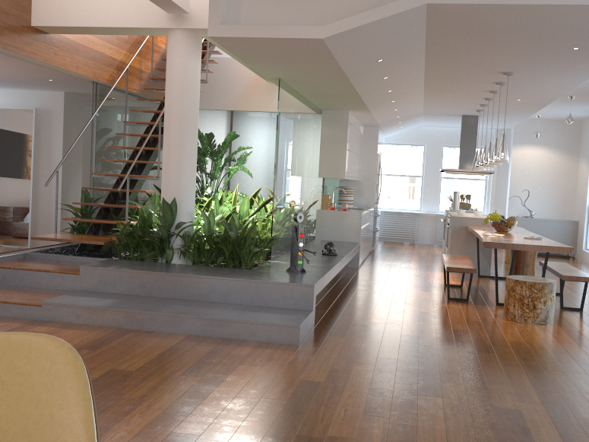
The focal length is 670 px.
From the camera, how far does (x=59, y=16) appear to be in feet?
21.4

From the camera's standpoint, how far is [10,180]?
10.1m

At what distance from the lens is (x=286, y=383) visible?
4.04 meters

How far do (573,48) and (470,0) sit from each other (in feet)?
5.76

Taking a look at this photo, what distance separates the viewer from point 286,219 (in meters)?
7.79

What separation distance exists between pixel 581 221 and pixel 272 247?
26.9 feet

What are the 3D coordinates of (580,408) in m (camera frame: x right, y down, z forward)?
(1.65, 1.08, 3.85)

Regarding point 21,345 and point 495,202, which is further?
point 495,202

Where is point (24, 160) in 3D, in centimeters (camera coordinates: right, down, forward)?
(-402, -89, 1009)

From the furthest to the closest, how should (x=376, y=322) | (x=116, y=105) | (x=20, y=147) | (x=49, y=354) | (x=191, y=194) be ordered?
(x=20, y=147) > (x=116, y=105) > (x=191, y=194) > (x=376, y=322) > (x=49, y=354)

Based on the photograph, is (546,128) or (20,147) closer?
(20,147)

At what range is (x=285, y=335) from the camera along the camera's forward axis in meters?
5.02

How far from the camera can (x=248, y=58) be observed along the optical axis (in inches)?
235

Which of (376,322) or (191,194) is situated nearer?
(376,322)

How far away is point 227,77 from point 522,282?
6104mm

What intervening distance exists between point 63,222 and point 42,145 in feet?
3.90

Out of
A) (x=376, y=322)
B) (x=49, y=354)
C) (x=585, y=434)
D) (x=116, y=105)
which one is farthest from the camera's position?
(x=116, y=105)

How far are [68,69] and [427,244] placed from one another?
9211 millimetres

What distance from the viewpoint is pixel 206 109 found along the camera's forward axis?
1074 cm

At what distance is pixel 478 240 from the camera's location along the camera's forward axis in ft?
31.1

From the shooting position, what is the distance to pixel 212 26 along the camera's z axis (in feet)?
16.7

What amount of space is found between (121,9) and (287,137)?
2.19m

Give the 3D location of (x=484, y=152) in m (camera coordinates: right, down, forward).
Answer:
(2.70, -0.97, 9.56)
